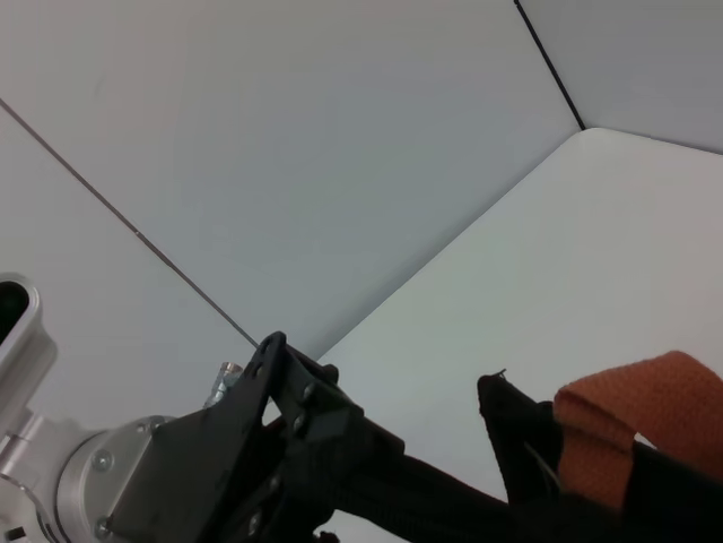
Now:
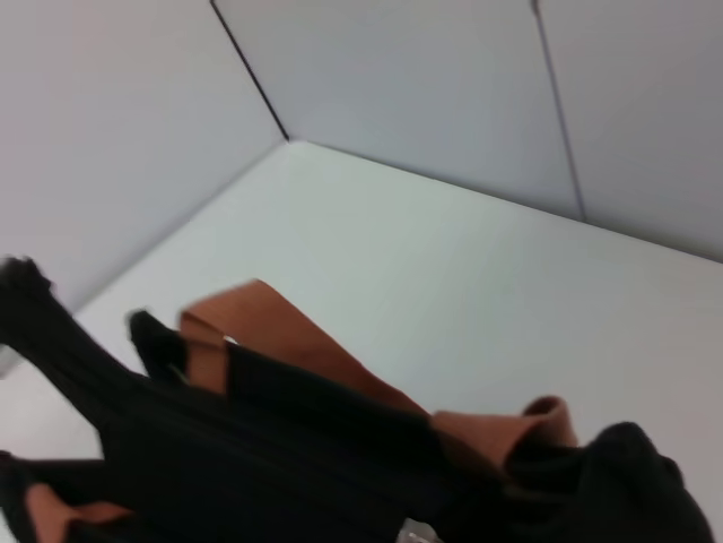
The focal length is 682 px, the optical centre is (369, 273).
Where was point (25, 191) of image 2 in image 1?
[322, 194]
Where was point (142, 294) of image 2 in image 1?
[432, 299]
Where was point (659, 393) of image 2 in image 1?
out of view
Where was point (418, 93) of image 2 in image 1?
out of view
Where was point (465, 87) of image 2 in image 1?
out of view
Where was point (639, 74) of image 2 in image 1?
out of view
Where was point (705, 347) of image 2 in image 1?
out of view
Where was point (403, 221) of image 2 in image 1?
out of view
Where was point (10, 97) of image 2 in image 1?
[310, 100]
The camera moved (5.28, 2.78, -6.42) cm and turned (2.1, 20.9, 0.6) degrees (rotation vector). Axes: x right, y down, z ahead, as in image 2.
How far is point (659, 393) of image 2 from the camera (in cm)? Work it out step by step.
Same point in image 1: out of view, so can't triangulate
Depth: about 40.2 cm
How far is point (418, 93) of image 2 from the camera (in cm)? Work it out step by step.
Same point in image 1: out of view, so can't triangulate
Depth: about 57.1 cm
